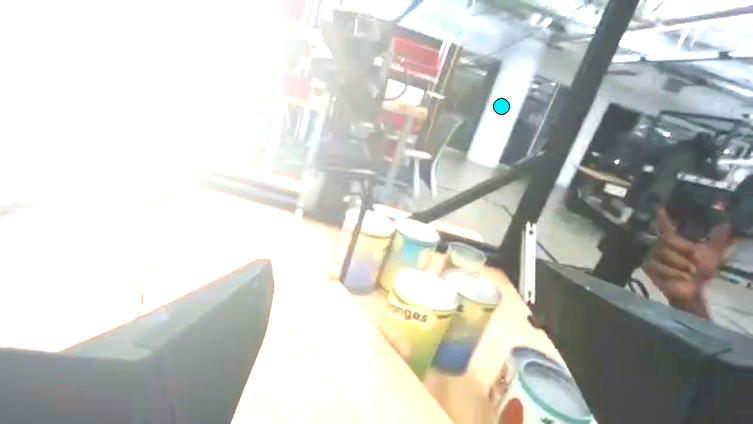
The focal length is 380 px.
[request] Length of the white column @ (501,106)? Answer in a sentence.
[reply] Measured along its longest side, the white column @ (501,106) is about 1.57 metres.
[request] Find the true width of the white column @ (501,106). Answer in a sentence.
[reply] The true width of the white column @ (501,106) is 0.42 metres.
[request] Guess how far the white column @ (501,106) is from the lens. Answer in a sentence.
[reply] The distance from the camera to the white column @ (501,106) is 4.75 metres.
